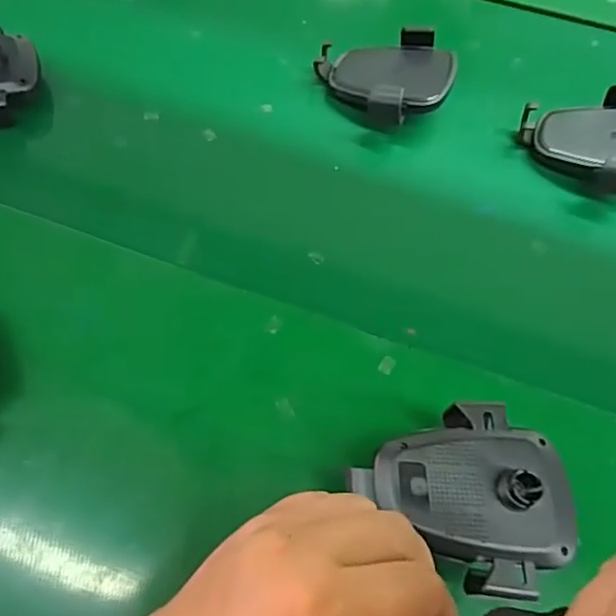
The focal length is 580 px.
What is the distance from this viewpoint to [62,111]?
0.497 metres

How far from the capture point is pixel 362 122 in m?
0.520

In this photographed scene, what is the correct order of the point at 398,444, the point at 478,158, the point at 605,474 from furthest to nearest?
1. the point at 478,158
2. the point at 605,474
3. the point at 398,444

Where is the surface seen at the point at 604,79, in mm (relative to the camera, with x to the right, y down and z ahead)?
(266, -210, 571)

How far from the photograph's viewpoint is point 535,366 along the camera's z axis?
469 mm

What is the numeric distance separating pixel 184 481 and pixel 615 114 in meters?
0.446

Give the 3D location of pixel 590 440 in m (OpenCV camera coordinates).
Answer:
(0.179, 0.086, 0.404)

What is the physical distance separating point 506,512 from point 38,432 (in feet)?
0.924

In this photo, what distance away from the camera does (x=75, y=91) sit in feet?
1.639

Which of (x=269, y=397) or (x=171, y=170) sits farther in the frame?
(x=171, y=170)

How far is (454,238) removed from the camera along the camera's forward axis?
493 millimetres

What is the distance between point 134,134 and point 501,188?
0.315m

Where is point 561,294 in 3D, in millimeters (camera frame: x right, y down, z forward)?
(190, -10, 475)

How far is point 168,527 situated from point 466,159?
0.384 meters

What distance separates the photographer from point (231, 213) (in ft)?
1.541

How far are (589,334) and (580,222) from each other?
3.87 inches

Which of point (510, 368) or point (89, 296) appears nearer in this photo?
point (89, 296)

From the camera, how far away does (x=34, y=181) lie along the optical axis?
1.500ft

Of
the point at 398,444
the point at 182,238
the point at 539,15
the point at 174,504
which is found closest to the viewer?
the point at 398,444

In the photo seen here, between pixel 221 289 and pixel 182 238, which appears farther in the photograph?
pixel 182 238

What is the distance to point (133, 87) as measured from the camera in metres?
0.505

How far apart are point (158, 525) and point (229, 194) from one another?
0.861 feet

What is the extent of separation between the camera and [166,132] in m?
0.484
